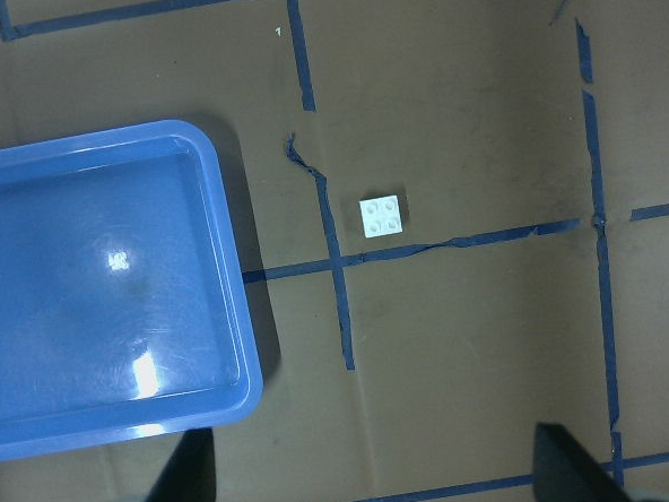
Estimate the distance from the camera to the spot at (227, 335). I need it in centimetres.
48.3cm

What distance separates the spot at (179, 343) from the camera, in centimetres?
48.4cm

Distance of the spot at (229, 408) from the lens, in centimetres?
46.1cm

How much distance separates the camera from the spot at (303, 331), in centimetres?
48.4cm

